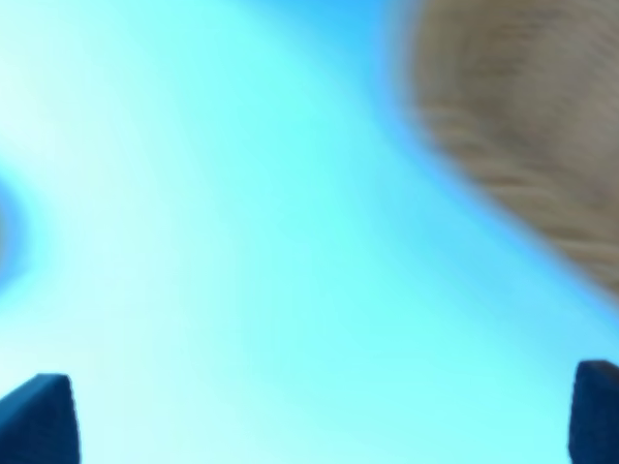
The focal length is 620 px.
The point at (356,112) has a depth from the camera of 24.9 centimeters.
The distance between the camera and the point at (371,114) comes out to 25.0 centimeters.
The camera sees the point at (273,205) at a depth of 24.8 centimeters.
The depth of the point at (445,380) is 25.6 centimeters.
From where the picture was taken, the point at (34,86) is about 24.0 centimeters away.
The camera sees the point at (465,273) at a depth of 25.6 centimeters.
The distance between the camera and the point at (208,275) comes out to 24.7 centimeters.
